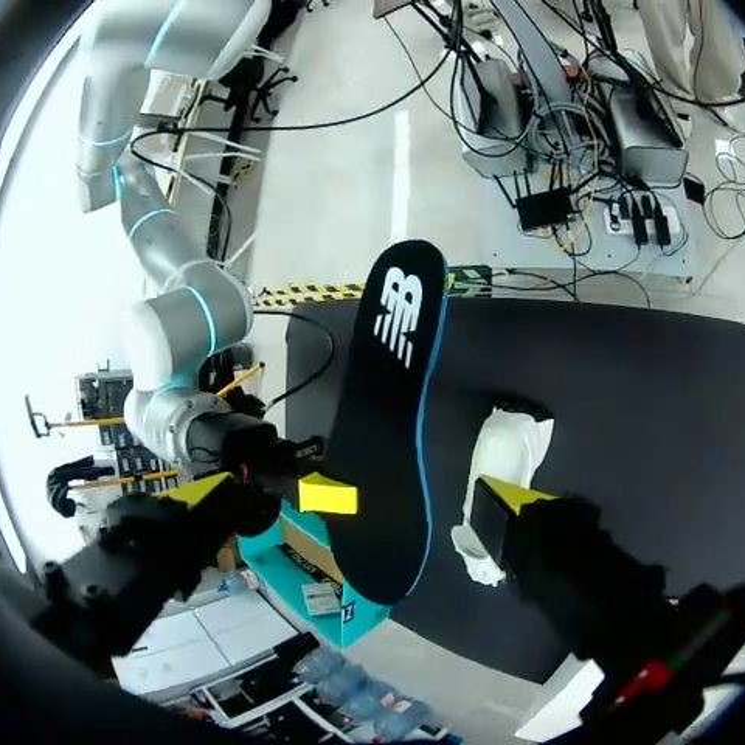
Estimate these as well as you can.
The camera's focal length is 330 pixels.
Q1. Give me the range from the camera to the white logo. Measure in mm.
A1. ~196 millimetres.

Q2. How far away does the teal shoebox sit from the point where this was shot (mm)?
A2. ~499 millimetres.

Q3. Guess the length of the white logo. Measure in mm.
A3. ~48 millimetres.

